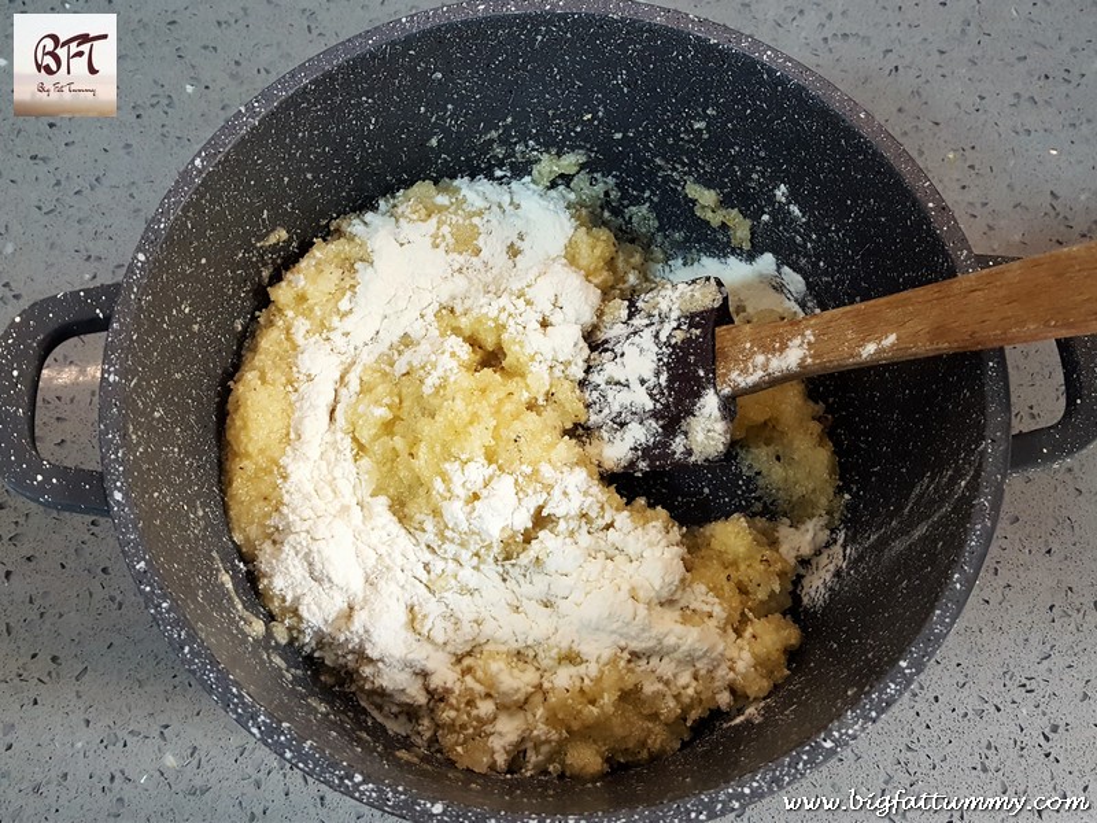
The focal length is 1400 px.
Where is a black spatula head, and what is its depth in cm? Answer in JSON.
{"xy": [658, 380], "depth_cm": 41.7}
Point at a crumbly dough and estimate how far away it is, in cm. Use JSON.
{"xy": [462, 535], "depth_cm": 42.1}
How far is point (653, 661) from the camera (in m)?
0.412
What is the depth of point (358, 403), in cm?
42.7
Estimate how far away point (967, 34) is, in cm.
49.7
